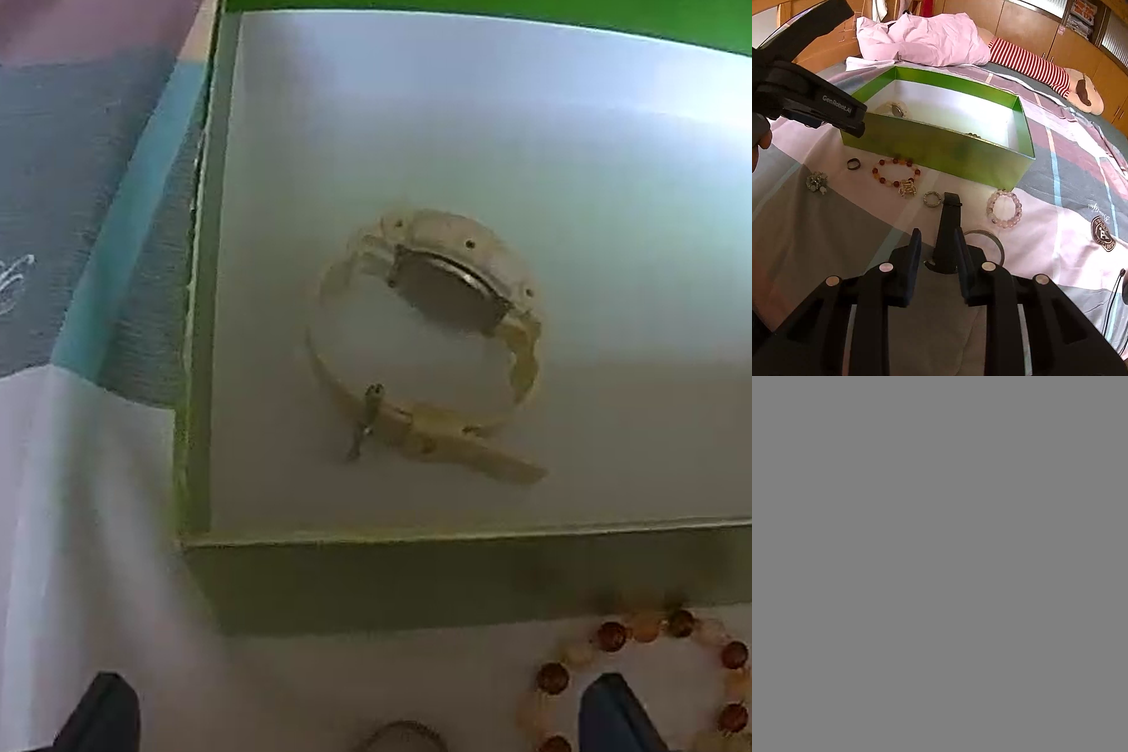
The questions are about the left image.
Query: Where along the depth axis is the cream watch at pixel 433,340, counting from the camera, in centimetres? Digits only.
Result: 22.1
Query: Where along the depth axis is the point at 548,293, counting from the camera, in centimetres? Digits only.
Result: 23.5
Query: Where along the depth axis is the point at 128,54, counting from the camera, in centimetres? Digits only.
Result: 28.5
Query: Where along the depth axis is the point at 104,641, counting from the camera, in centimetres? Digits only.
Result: 17.0
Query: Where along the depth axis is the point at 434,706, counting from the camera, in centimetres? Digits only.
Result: 17.0
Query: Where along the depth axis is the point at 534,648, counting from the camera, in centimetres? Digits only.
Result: 17.9
